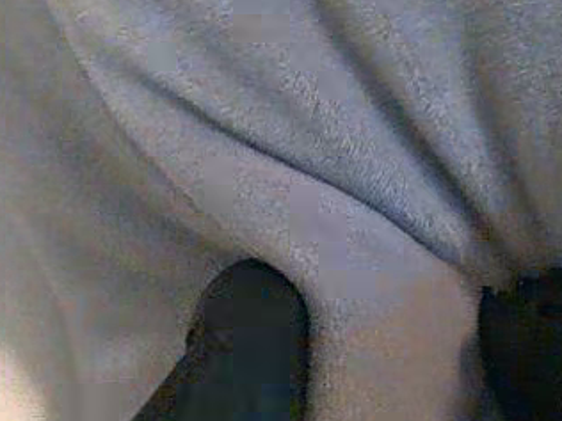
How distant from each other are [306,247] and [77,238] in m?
0.047

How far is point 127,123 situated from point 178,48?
0.039 feet

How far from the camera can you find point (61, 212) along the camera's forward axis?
4.69 inches

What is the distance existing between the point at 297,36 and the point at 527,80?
0.089 ft

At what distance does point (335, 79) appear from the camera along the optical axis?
0.087 m

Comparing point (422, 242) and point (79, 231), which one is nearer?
point (422, 242)

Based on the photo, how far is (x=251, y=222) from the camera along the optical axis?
0.292 ft

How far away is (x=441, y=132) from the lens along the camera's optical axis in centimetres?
8.6

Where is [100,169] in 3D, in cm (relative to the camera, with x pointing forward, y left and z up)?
(11.0, 2.6, 0.6)

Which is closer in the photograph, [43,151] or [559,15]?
[559,15]

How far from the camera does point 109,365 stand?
12.0cm

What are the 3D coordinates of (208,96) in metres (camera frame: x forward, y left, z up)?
(0.090, 0.008, 0.014)

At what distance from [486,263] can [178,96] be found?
44 mm

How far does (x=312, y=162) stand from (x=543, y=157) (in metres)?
0.028

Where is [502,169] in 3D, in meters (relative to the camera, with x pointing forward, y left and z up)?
(0.087, -0.027, 0.005)

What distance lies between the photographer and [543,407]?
76 millimetres

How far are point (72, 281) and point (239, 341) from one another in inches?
2.23

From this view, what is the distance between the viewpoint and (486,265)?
91 millimetres

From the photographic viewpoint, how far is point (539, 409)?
0.076 meters

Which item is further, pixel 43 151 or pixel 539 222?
pixel 43 151

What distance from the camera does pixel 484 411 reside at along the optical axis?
0.087 m
